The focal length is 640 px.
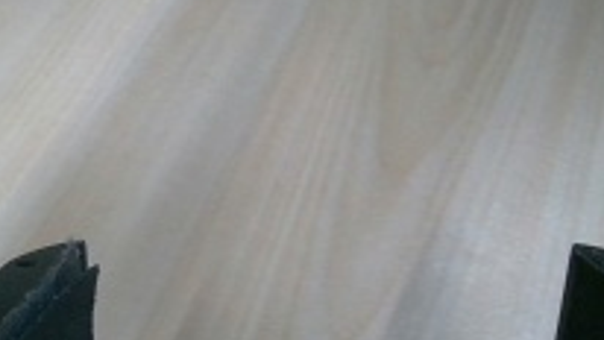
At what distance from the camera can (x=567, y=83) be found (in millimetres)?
175

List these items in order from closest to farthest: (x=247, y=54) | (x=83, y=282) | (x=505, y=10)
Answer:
(x=83, y=282), (x=247, y=54), (x=505, y=10)

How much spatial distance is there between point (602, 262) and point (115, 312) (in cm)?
8.9

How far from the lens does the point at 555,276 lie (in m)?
0.144

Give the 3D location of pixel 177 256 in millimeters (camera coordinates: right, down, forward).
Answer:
(-27, 19, 134)

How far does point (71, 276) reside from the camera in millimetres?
83

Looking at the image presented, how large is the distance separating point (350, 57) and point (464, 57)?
0.102 ft

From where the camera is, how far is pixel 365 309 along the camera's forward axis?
0.134 m

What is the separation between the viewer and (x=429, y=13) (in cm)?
18.2

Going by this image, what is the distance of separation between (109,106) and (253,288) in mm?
57

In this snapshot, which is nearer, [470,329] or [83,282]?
[83,282]

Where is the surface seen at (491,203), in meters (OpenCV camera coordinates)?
(0.044, 0.008, 0.152)

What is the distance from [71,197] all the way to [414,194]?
0.256 ft

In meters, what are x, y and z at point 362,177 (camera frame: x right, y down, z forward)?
(0.014, 0.002, 0.151)

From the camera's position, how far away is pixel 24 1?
16.6 cm

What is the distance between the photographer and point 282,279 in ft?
0.442

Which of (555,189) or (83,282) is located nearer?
(83,282)

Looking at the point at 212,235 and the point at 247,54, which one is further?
the point at 247,54

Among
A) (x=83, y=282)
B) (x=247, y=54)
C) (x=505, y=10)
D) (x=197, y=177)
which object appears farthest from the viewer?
(x=505, y=10)

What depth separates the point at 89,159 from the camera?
5.67 inches

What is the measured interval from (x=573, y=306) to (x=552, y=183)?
0.232 feet

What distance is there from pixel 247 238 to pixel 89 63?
61 millimetres

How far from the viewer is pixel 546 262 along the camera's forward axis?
0.146m
